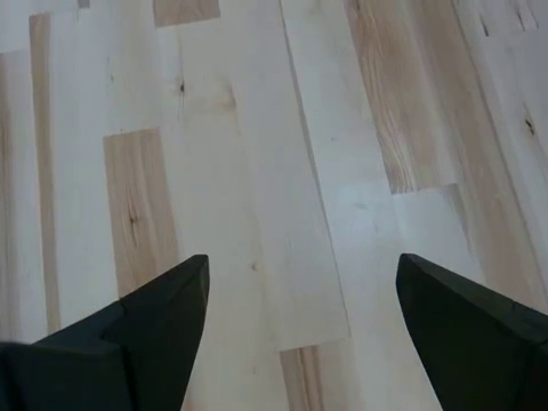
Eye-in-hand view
- Depth to pixel column 351, row 345, please. Give it in cm. Format: JSON
- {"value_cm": 21.9}
- Where along the depth axis is pixel column 332, row 345, counting from the camera in cm? Format: JSON
- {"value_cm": 21.9}
- How far does pixel column 375, row 111 lie from the point of view of this shot in cm? Format: JSON
- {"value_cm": 24.9}
- What distance separates pixel column 510, row 367 from the camera in cm? Format: JSON
- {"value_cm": 6.2}
- Looking at this photo, what's the depth of pixel column 394, row 93 in cm? Format: JSON
- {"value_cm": 25.1}
